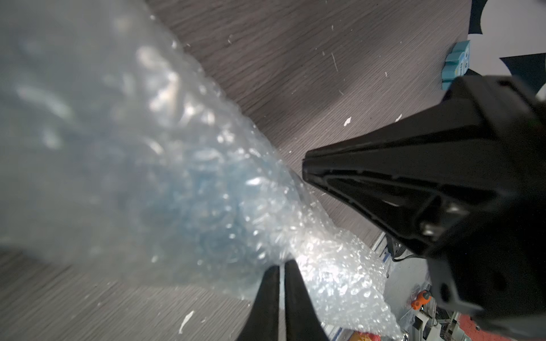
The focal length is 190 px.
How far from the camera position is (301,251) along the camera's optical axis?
0.097 metres

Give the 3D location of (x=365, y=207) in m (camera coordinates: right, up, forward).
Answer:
(0.047, -0.021, 0.102)

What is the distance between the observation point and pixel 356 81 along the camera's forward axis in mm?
190

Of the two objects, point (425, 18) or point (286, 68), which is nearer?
point (286, 68)

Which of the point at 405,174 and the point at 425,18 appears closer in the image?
the point at 405,174

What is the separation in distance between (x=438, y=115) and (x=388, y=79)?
0.178 m

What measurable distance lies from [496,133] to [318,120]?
0.379ft

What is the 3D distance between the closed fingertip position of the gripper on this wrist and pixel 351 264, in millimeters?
54

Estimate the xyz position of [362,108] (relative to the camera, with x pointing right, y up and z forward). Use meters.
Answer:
(0.092, 0.058, 0.206)

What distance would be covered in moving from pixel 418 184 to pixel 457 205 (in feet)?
0.049

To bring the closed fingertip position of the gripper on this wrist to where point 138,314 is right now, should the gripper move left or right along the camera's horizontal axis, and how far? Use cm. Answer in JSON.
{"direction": "left", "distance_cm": 8.4}

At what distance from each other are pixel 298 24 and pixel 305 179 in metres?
0.106

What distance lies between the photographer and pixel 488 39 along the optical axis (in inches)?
15.58

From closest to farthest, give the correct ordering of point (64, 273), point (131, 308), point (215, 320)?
point (64, 273) < point (131, 308) < point (215, 320)

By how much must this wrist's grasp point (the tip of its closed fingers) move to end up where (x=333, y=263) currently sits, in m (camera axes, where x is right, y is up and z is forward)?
(0.034, -0.003, 0.017)

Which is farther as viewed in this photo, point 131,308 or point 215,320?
point 215,320

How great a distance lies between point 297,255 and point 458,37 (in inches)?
18.44

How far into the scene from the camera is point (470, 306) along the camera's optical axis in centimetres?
7.6

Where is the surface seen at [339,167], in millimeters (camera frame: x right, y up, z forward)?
(29, -1, 88)

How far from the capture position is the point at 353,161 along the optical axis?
0.084m

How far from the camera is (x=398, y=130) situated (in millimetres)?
81

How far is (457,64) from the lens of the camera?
31.5 cm

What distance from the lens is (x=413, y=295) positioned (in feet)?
1.846

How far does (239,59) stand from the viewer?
0.382ft

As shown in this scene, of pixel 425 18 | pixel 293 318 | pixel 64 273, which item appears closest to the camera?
pixel 293 318

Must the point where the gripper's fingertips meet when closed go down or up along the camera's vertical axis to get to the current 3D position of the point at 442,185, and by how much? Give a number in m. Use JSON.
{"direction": "up", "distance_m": 0.043}

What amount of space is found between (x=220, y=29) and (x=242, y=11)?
1.8cm
